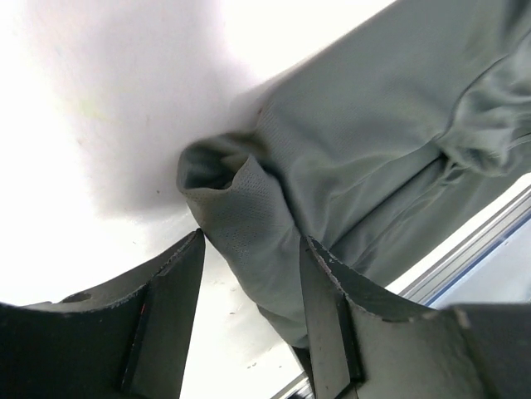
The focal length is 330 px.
<question>Is the gap between the fingertips and the t-shirt at 374,141 smaller than 0.041 m? Yes or no?</question>
<answer>No</answer>
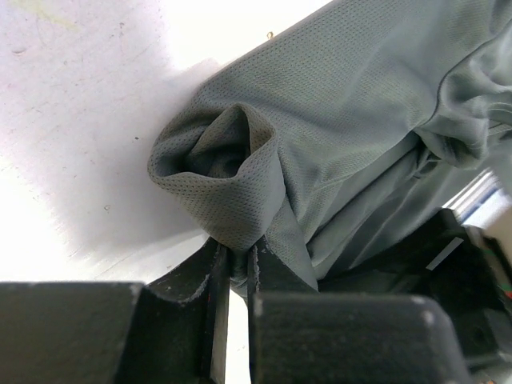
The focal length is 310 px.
<question>Is the gap between the fingertips and the t-shirt at 232,192 smaller than 0.074 m? Yes or no?</question>
<answer>Yes</answer>
